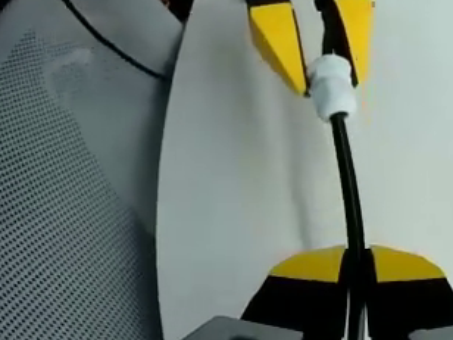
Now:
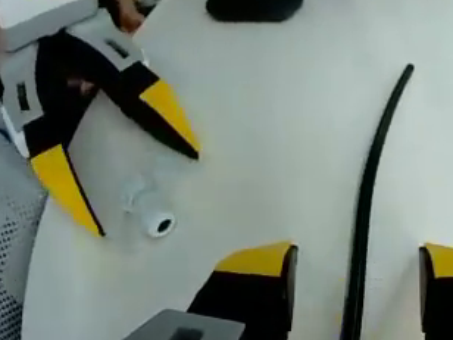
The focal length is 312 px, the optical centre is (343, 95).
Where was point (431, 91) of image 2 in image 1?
out of view
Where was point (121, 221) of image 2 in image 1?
[238, 17]
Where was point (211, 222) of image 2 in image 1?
hidden
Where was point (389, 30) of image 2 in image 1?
out of view
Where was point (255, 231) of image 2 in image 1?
[301, 7]
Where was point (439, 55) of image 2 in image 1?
out of view
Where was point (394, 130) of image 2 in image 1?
out of view
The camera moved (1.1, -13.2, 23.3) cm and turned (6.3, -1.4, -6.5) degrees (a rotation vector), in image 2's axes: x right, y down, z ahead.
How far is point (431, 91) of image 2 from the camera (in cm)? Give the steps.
Match in image 1: out of view, so can't triangulate
Estimated depth ≈ 21.3 cm
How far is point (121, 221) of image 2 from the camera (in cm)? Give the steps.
Match in image 1: (238, 17)
Lens distortion: too large to triangulate
Estimated depth ≈ 12.3 cm
